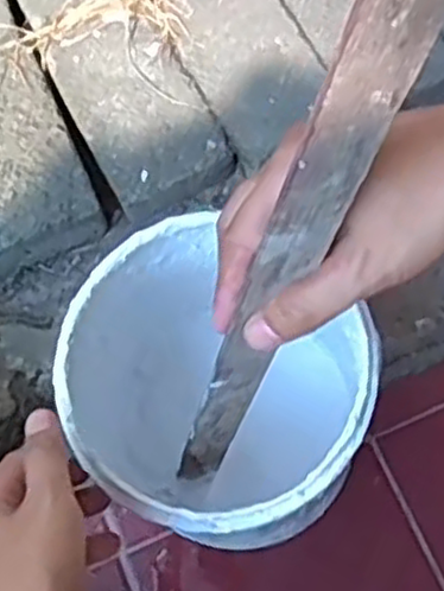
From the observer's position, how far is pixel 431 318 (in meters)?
0.681

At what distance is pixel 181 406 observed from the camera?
26.21 inches

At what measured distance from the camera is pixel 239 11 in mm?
752

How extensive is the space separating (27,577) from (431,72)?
21.24 inches

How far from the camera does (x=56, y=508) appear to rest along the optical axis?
396 mm

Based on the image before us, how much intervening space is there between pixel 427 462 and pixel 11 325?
0.352 m

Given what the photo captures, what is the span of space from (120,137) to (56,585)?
0.432 metres

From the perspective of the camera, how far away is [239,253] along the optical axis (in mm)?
360

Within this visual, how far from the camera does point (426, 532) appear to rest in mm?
626

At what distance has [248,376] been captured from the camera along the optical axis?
16.64 inches

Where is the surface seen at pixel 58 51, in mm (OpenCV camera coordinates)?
(-153, -229, 761)

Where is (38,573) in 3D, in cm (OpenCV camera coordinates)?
(-7.9, 11.9, 37.2)

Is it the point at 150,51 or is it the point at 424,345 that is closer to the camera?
the point at 424,345

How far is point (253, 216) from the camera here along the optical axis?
35.0 centimetres

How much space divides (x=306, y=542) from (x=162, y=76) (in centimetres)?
40.9

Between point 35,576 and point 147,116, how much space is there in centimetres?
44.9

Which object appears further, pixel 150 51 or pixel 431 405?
pixel 150 51

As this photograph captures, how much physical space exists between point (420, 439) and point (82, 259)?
1.034ft

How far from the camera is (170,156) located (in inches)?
27.70

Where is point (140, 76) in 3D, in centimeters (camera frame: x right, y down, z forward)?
(-7.4, -19.9, 73.8)
